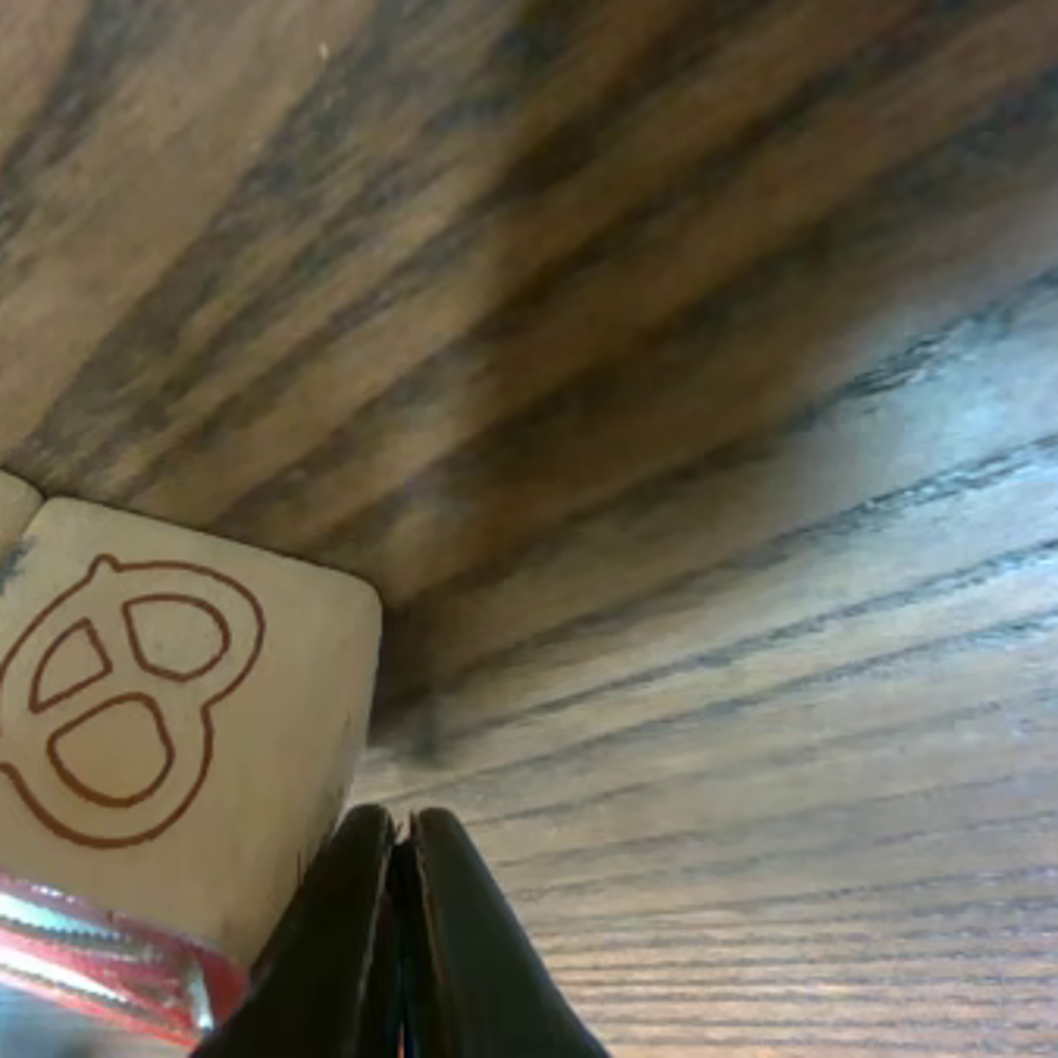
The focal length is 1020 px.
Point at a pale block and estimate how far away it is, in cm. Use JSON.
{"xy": [114, 759], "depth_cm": 7.0}
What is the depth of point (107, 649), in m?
0.075
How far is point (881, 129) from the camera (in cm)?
4.7
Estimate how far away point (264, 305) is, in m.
0.065
